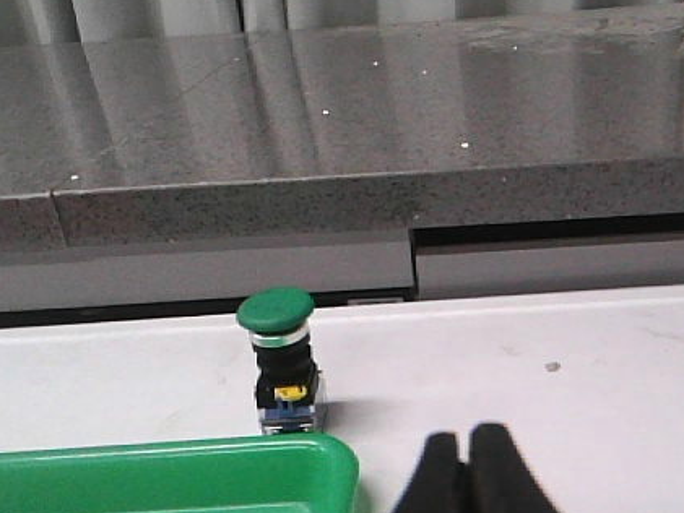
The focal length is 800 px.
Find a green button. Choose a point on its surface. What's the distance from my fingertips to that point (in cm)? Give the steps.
Where the fingertips would meet: at (479, 489), depth ≈ 11.7 cm
Green button: at (275, 312), depth ≈ 39.7 cm
Forward = object depth − fingertip depth = 39.7 − 11.7 = 28.0 cm
Right of the fingertips ≈ -9.4 cm
Down from the fingertips ≈ -1.1 cm
Straight-line distance = √(forward² + right² + down²) = √(28.0² + (-9.4)² + (-1.1)²) = 29.6 cm
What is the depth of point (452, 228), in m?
0.56
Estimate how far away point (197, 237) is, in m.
0.53
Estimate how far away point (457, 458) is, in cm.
10.1
